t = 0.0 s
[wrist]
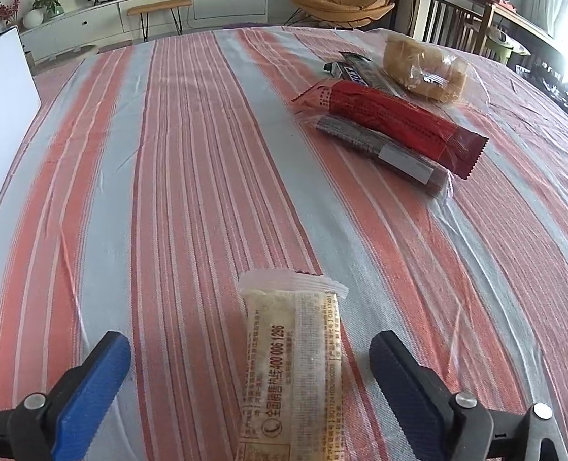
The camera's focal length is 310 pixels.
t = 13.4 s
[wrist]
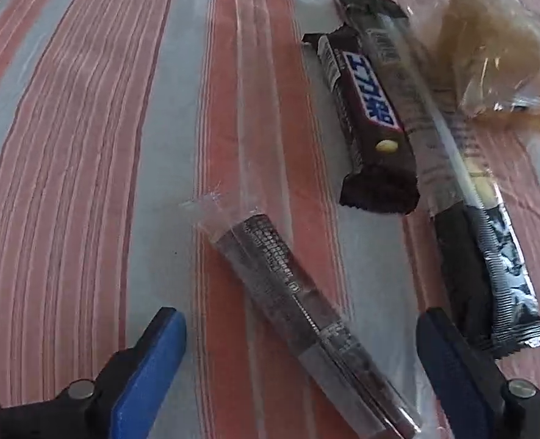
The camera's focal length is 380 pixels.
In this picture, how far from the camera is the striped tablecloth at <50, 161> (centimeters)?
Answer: 15.3 centimetres.
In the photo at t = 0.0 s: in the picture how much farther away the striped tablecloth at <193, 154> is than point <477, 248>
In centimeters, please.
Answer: 2.9 centimetres.
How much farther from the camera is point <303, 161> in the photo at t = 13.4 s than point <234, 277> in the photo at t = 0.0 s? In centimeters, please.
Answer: 2.2 centimetres.
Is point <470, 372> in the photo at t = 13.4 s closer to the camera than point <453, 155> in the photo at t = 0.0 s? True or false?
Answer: True.
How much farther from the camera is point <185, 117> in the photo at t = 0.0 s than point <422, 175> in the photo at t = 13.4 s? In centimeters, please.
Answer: 7.5 centimetres.
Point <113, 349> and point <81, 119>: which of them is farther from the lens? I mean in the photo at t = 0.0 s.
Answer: Point <81, 119>.
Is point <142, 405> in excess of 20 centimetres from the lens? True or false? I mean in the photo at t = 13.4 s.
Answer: False.
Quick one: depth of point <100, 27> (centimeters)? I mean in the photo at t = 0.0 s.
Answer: 178.8 centimetres.
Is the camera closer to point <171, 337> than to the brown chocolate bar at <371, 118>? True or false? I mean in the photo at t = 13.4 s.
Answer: True.
